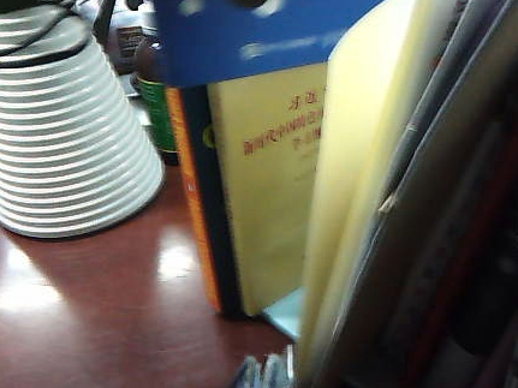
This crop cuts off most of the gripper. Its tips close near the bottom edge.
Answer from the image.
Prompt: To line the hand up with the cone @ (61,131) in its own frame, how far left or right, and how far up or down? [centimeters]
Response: Left: 21.8 centimeters, down: 15.2 centimeters

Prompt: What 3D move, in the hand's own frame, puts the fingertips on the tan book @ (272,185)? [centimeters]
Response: Left: 2.2 centimeters, down: 13.6 centimeters, forward: 25.7 centimeters

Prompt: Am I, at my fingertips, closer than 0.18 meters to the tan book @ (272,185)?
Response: No

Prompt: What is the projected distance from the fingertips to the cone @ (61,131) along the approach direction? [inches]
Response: 14.3 inches

